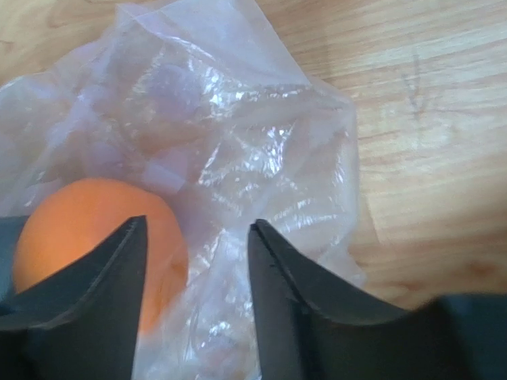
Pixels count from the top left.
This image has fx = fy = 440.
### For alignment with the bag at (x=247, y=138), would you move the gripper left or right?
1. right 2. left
1. right

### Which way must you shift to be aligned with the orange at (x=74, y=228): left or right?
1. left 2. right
1. left

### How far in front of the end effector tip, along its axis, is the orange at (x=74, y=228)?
0.011 meters

